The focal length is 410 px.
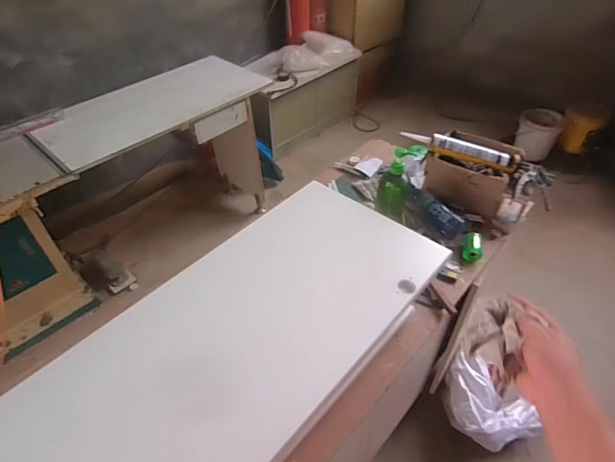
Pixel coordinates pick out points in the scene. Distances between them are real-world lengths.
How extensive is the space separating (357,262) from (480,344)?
1.469 feet

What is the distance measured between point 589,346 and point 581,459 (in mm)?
2087

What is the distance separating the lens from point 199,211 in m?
2.733

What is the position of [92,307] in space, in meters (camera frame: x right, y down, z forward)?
(-1.136, 0.406, 2.148)

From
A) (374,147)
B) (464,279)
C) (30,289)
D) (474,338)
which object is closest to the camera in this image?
(474,338)

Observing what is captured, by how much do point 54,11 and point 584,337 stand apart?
310.4cm

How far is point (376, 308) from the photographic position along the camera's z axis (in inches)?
37.81

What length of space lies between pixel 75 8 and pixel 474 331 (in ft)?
7.731

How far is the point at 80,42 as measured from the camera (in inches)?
82.29

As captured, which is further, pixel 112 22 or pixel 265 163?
pixel 265 163

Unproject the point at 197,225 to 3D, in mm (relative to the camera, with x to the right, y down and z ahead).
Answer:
(-733, -38, 2705)

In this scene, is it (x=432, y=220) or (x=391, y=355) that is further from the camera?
(x=432, y=220)

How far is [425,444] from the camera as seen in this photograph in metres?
1.474

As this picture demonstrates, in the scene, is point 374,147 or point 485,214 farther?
point 374,147

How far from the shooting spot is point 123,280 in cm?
218.7

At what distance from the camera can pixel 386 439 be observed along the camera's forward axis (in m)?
1.458

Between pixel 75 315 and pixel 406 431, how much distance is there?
5.604ft

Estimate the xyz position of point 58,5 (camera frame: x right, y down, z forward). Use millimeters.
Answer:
(-1190, -1074, 1942)

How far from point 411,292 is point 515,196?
56.2cm

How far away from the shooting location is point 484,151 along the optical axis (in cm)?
119.3

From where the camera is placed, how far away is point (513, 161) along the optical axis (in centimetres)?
119.5

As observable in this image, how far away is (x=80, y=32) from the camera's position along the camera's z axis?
207.6 cm

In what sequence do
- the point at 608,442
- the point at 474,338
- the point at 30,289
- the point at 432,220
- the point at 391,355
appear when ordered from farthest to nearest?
the point at 30,289
the point at 432,220
the point at 391,355
the point at 474,338
the point at 608,442
